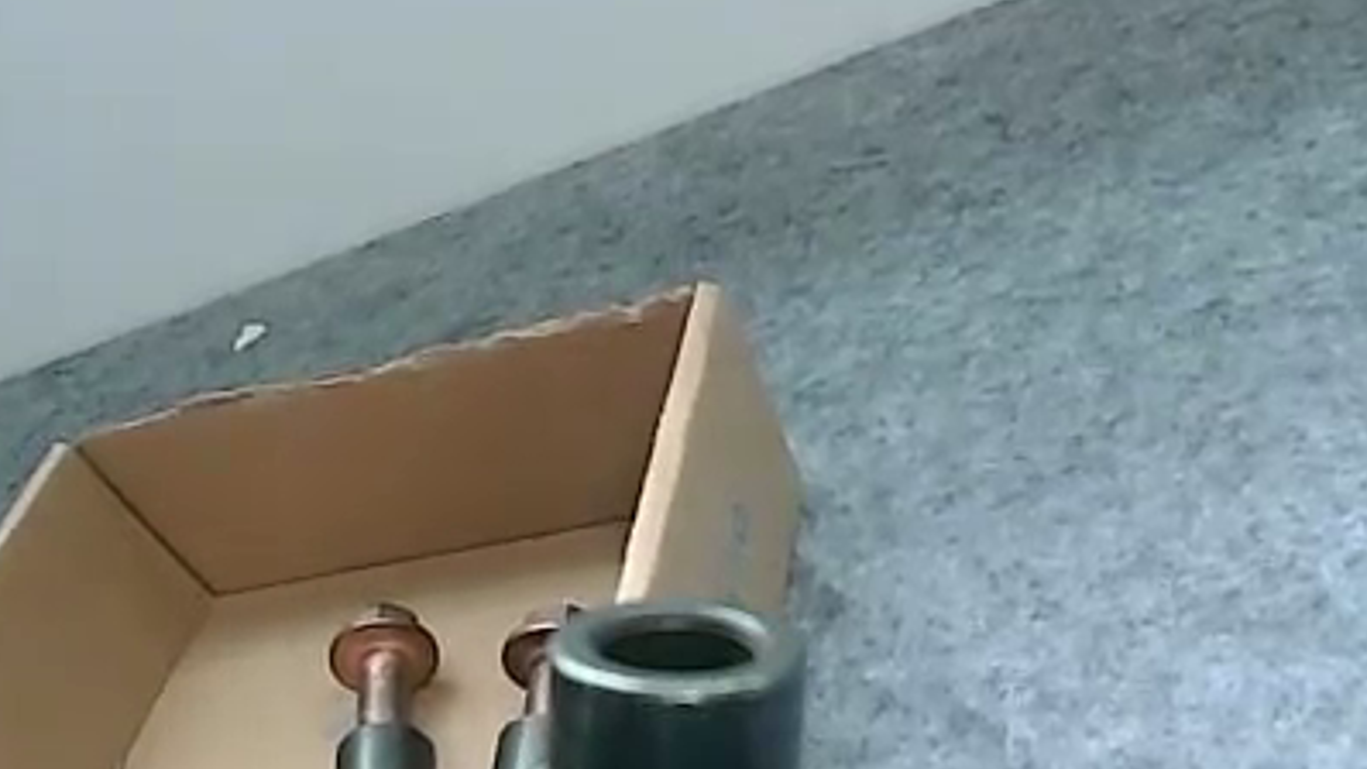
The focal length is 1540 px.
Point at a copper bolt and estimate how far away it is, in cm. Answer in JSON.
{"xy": [386, 657], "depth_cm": 29.8}
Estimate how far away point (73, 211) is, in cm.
46.2
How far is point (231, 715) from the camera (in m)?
0.327
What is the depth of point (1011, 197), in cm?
36.6
